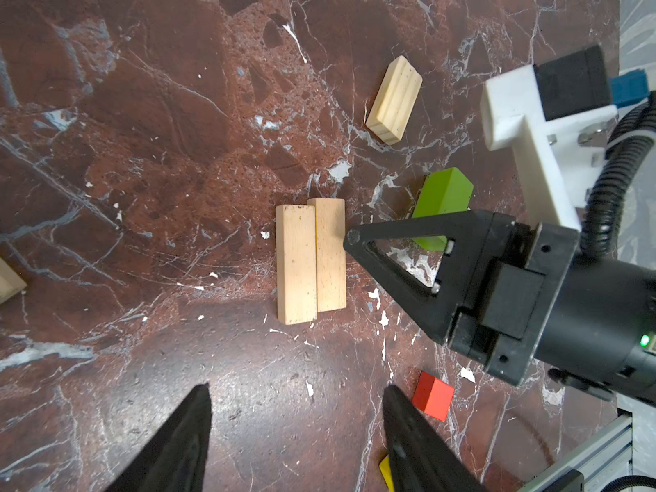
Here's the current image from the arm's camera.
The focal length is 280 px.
1. Farther one, the spot at pixel (347, 91) or the spot at pixel (194, 203)?
Looks like the spot at pixel (347, 91).
2. does the spot at pixel (145, 467) sit closer to the lens than the lime-green bar at pixel (443, 201) does
(yes/no)
yes
3. Which lies at a shorter distance from the camera: the spot at pixel (84, 278) or the spot at pixel (309, 269)?
The spot at pixel (84, 278) is nearer.
4. Determine the distance from the lime-green bar at pixel (443, 201) to the spot at pixel (145, 467). Use inches.
Looks like 9.6 inches.
5. how far between the spot at pixel (194, 203) and the spot at pixel (611, 144)
Use inches.
They're about 8.8 inches apart.
6. Quick one: depth of the spot at pixel (611, 144) in inches?
Its depth is about 5.9 inches.
7. What's the depth of the spot at pixel (600, 36) in this frame in inches?
Maybe 18.8 inches.
